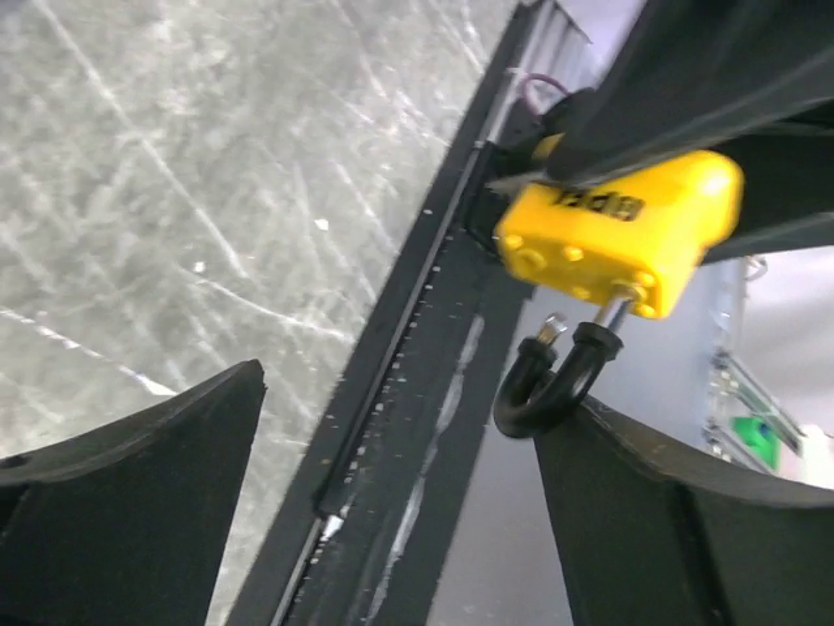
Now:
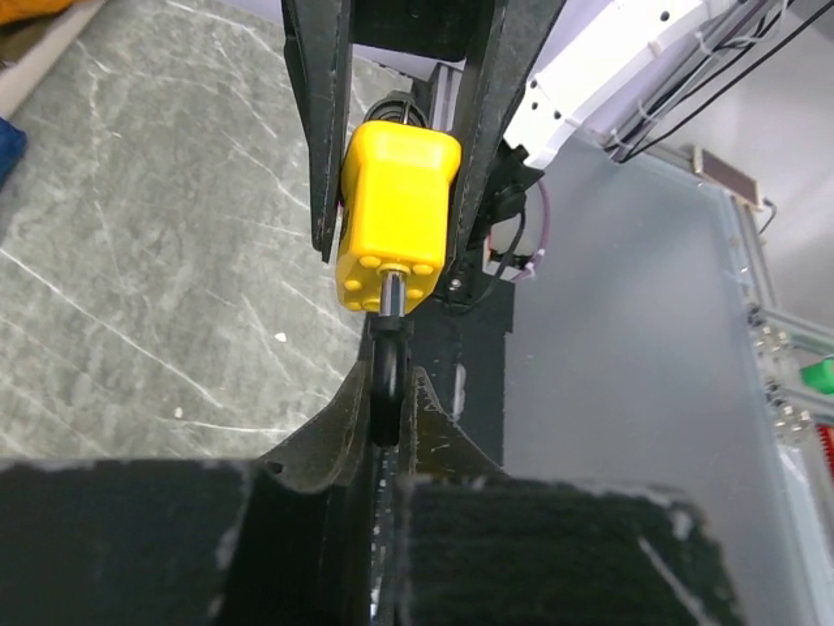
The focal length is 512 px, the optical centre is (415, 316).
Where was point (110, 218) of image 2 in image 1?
[174, 13]
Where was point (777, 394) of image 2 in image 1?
[713, 433]
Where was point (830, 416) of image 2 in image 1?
[742, 465]
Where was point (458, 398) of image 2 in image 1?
[468, 347]
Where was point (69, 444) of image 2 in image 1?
[73, 260]
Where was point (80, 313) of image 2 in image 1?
[116, 114]
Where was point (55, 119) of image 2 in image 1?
out of view
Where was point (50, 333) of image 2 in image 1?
[76, 123]
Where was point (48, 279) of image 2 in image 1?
[87, 57]
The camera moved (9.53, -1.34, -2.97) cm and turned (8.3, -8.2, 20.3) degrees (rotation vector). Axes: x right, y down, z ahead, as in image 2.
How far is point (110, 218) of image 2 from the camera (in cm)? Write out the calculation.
Same point in image 1: (174, 13)
Lens distortion: small
Corrected for the turn = (174, 13) rotated by (-8.3, 8.2, -20.3) degrees = (202, 196)
Parallax in x = 202 − 110 = 92 px
Pixels from centre = 202 − 415 = -213 px
Depth = (focal length × move right − pixels from centre × move ahead) / parallax = (512 × 9.53 − (-213) × (-2.97)) / 92 = (4879.36 − 632.61) / 92 = 4246.75 / 92 = 46.2 cm
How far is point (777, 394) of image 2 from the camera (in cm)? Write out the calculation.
Same point in image 1: (713, 433)
Lens distortion: small
Corrected for the turn = (713, 433) rotated by (-8.3, 8.2, -20.3) degrees = (872, 387)
Parallax in x = 872 − 777 = 95 px
Pixels from centre = 872 − 415 = 457 px
Depth = (focal length × move right − pixels from centre × move ahead) / parallax = (512 × 9.53 − 457 × (-2.97)) / 95 = (4879.36 − (-1357.29)) / 95 = 6236.65 / 95 = 65.6 cm
